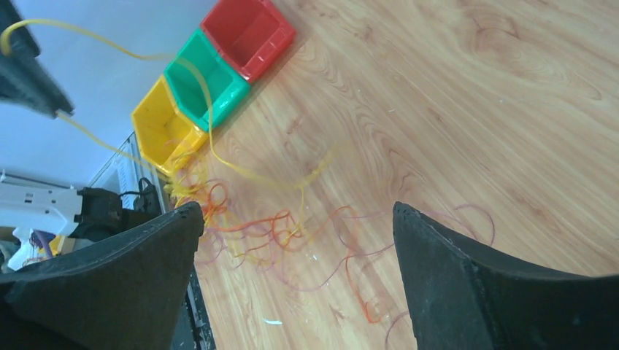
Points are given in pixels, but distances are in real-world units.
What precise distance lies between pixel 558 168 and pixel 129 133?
0.87m

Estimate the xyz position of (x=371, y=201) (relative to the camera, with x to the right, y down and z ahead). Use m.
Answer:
(0.082, 0.036, 0.394)

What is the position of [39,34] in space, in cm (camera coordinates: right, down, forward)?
(-49.5, -25.8, 57.6)

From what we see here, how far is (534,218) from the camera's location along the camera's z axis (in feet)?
0.97

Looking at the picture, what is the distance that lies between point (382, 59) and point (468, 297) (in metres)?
0.43

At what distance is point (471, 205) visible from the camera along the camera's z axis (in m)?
0.33

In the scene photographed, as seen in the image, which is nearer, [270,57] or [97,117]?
[270,57]

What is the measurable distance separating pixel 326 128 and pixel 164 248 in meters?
0.38

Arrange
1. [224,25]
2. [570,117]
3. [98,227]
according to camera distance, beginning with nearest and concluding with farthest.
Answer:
[570,117]
[98,227]
[224,25]

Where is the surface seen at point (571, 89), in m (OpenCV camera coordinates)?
(0.266, -0.084, 0.311)

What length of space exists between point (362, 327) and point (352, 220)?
0.12 metres

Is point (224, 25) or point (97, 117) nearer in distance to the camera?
point (224, 25)

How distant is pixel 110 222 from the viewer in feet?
1.72

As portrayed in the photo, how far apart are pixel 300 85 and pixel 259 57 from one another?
0.09 m

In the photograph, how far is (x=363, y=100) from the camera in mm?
445

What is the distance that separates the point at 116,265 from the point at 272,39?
517 mm

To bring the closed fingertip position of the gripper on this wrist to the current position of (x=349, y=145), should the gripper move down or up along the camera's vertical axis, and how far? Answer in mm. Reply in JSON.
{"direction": "up", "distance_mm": 57}

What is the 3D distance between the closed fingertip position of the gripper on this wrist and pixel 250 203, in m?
0.37

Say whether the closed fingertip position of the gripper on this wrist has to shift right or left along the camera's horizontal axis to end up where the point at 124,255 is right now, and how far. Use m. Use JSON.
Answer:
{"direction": "left", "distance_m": 0.045}

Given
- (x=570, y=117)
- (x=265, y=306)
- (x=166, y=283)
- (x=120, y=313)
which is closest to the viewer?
(x=120, y=313)

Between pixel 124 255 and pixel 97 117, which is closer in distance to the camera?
pixel 124 255

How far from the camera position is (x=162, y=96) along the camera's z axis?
66.7 cm

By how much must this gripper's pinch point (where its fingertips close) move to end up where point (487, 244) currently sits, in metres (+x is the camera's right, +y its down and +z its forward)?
(0.188, 0.054, 0.163)

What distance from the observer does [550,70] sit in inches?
12.82

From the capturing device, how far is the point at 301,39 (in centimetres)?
55.6

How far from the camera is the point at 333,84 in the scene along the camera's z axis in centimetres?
48.6

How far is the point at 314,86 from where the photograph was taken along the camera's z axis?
1.662 ft
